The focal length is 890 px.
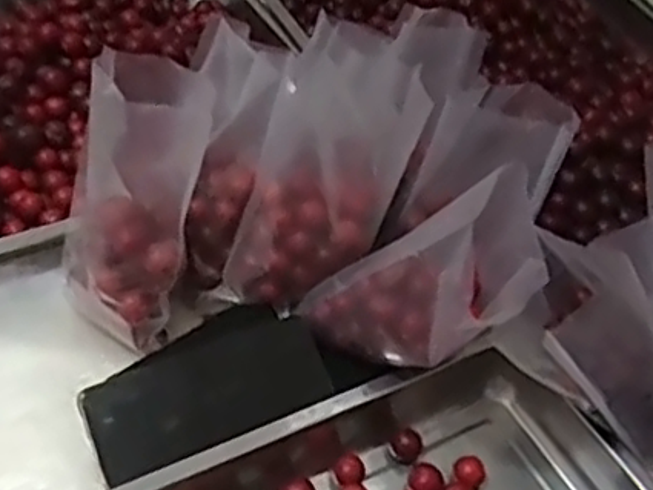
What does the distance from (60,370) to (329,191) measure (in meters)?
0.236

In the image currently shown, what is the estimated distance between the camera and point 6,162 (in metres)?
0.742

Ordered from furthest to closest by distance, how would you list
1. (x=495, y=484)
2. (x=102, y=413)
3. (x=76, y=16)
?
(x=76, y=16), (x=495, y=484), (x=102, y=413)

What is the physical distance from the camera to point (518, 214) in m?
0.563

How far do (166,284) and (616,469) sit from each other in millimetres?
342

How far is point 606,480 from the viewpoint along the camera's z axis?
62.3cm

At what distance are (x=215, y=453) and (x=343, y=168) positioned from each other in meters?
0.219

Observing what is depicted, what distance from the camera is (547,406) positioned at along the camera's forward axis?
0.650 m

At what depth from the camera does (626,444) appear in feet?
1.994

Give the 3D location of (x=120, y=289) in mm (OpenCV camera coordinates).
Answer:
(-148, 32, 638)

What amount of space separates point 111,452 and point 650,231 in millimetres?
395

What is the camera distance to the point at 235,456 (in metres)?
0.630

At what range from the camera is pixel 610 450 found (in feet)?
2.027

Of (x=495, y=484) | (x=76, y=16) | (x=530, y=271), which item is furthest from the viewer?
(x=76, y=16)

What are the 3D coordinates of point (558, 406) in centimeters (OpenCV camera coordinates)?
(16.9, 11.7, 64.3)

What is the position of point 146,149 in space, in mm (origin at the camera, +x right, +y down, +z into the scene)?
(-118, -63, 583)

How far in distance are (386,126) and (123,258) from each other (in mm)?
208

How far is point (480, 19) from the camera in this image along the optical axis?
93.2 cm

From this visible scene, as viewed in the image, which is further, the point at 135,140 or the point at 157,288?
the point at 157,288

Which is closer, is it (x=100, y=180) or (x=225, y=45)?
(x=100, y=180)

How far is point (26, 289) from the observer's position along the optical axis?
728 millimetres

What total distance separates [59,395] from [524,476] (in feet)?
1.118
